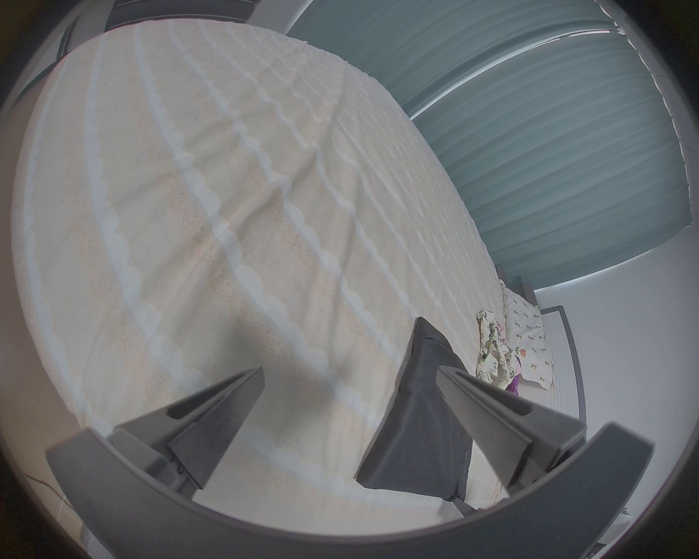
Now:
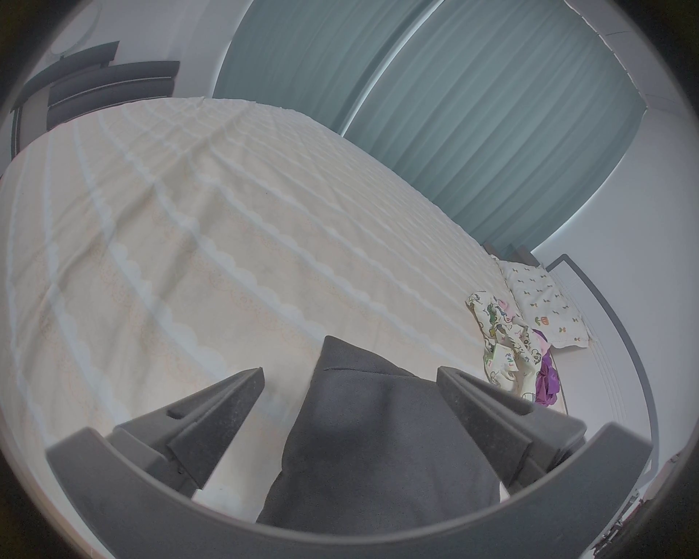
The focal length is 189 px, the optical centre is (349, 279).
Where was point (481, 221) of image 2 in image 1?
[502, 247]
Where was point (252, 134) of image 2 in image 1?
[358, 108]
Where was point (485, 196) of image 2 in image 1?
[515, 227]
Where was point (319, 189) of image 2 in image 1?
[410, 192]
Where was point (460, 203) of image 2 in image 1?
[489, 224]
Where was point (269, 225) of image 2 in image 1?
[390, 222]
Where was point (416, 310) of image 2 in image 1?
[453, 312]
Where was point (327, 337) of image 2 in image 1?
[418, 318]
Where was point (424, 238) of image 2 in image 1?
[462, 254]
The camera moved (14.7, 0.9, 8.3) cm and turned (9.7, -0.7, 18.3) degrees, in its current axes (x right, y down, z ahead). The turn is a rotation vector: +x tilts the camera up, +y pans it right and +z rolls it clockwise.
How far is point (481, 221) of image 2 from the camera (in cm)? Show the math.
In image 1: (502, 247)
Lens distortion: too large to triangulate
Estimated depth ~ 127.2 cm
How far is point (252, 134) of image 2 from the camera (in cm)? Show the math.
In image 1: (358, 108)
Lens distortion: too large to triangulate
Estimated depth ~ 38.0 cm
